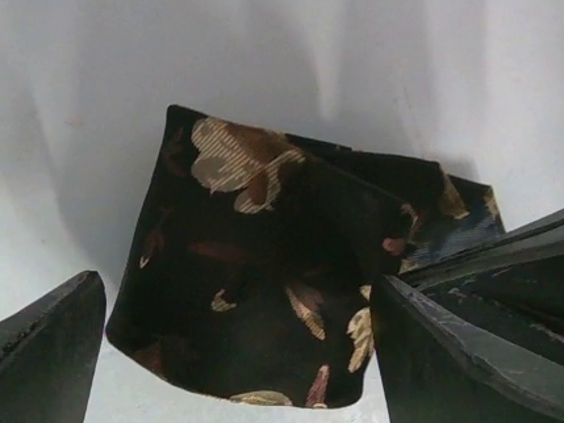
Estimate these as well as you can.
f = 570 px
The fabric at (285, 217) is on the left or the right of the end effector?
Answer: right
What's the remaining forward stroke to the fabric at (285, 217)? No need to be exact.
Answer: 12 mm
